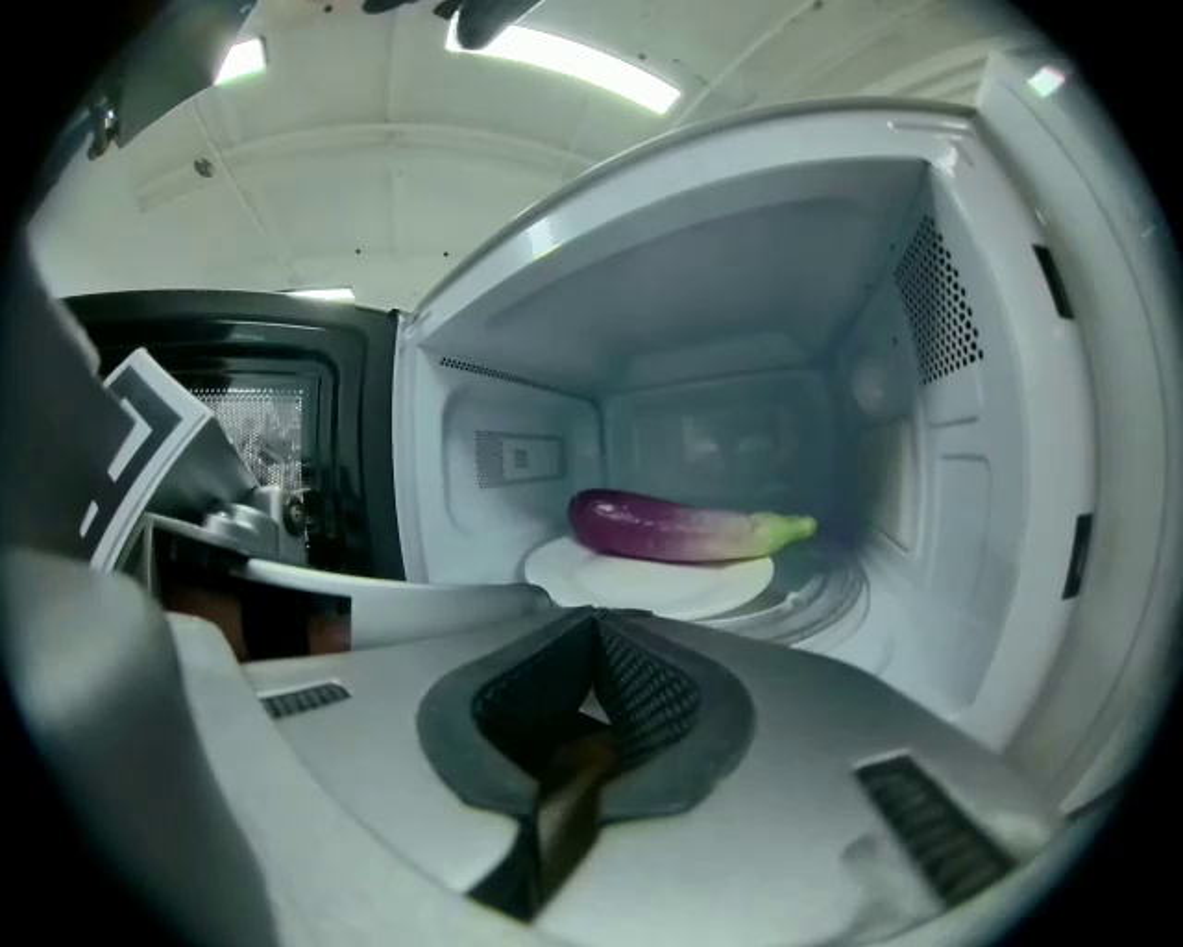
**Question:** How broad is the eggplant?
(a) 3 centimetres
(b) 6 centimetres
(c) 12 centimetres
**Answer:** a

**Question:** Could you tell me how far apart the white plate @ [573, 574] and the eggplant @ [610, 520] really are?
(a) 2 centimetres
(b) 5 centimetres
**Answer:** b

